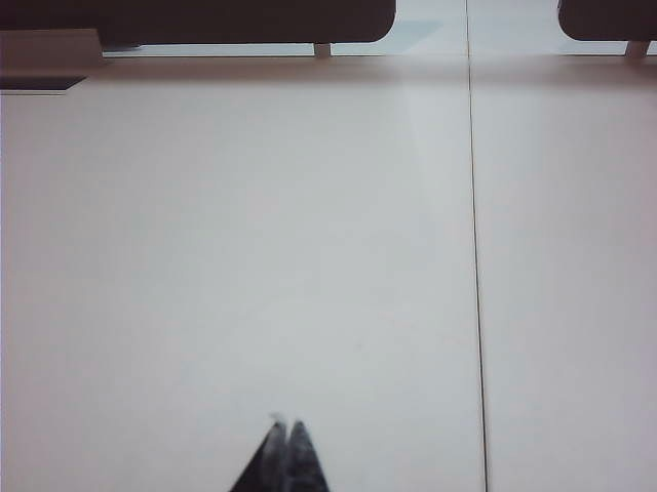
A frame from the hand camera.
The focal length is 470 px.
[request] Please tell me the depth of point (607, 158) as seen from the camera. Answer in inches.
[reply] 15.8
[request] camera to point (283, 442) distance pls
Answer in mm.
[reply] 218
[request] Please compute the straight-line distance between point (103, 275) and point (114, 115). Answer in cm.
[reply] 29.8
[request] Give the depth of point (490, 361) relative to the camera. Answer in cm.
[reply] 24.6
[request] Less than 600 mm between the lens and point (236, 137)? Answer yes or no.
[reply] yes
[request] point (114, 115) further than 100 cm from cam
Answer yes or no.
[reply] no
